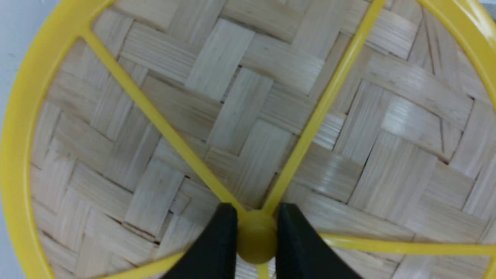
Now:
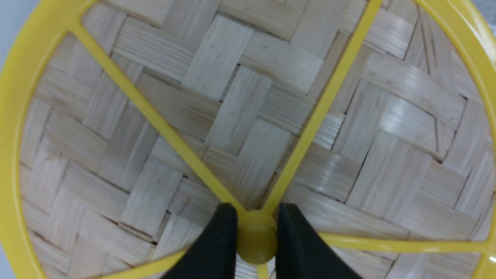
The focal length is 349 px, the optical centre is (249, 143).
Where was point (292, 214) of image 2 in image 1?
on the gripper
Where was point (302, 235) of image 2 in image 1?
on the gripper
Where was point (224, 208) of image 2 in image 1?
on the gripper
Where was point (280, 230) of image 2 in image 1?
on the gripper
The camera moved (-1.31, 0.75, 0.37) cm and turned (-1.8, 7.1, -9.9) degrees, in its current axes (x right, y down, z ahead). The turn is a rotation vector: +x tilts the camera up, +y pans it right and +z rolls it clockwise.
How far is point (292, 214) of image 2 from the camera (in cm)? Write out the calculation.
Match in image 1: it moves with the camera, so can't triangulate
Estimated depth: about 10.6 cm
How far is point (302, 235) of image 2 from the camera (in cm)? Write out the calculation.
Match in image 1: it moves with the camera, so can't triangulate
Estimated depth: about 9.3 cm
